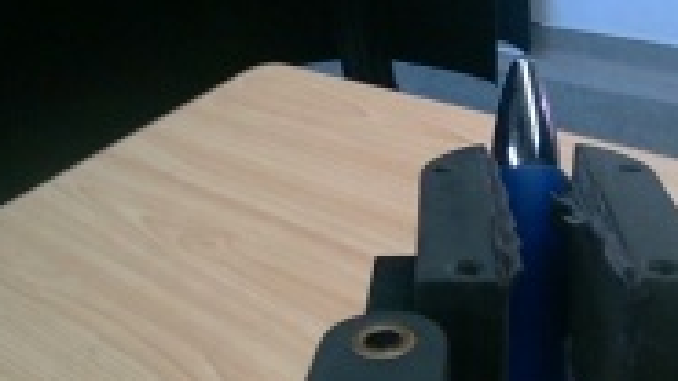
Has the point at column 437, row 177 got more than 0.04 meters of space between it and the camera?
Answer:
yep
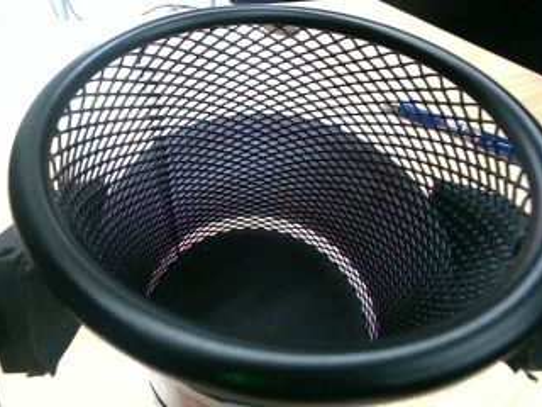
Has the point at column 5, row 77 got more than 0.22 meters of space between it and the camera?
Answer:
yep
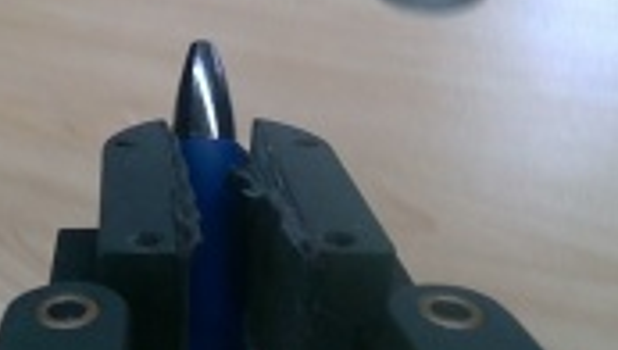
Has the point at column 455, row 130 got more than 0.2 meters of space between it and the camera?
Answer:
yep
